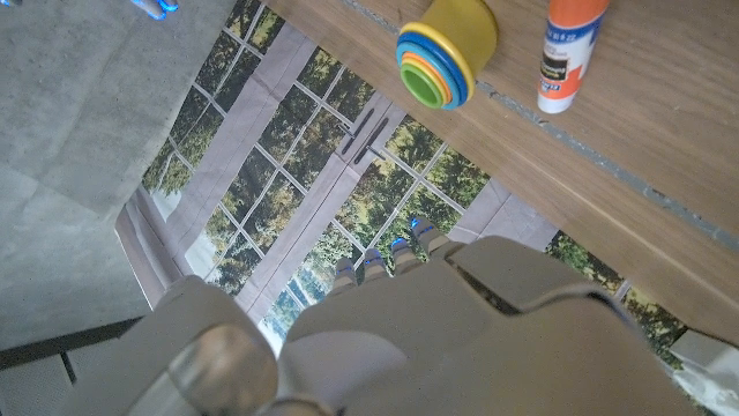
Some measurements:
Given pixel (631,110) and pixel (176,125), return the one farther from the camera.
pixel (176,125)
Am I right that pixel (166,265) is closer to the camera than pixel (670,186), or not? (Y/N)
N
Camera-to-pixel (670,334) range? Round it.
0.41 m
